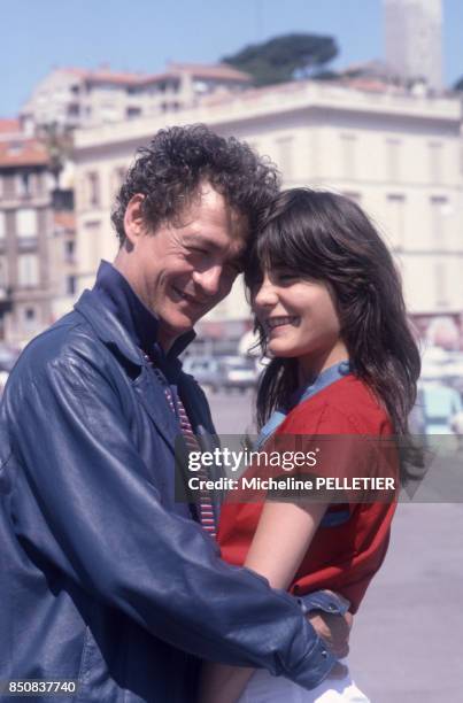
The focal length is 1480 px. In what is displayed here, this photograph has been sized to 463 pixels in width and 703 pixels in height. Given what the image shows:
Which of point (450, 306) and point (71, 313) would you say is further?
point (450, 306)

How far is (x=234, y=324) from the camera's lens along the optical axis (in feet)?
198

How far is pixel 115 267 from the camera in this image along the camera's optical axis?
2.53 meters

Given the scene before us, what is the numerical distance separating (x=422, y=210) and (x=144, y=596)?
195ft

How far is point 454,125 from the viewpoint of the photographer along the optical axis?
61.3 metres

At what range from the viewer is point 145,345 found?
2.46 m

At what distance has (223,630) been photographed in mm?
2121

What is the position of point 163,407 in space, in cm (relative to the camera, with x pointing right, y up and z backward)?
(-11, -9, -238)

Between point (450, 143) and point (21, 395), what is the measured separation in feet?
199

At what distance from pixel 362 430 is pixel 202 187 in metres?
0.50

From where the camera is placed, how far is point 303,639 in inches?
86.3

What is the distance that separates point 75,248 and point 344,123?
23612mm

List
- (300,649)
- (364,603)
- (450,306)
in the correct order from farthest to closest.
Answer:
1. (450,306)
2. (364,603)
3. (300,649)

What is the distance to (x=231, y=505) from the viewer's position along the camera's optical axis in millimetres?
2363

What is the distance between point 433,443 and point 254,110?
57.0 meters

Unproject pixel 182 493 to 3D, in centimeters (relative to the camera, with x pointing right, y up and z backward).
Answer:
(-8, -23, -237)

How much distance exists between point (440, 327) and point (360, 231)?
48.0 metres

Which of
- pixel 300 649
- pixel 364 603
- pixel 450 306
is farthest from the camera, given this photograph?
pixel 450 306

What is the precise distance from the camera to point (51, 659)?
7.14ft

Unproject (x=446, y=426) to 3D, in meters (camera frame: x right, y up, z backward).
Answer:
(2.62, -0.92, -18.05)

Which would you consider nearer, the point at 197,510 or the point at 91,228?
the point at 197,510

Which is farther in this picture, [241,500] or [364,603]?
[364,603]

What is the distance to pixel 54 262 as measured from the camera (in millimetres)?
77750
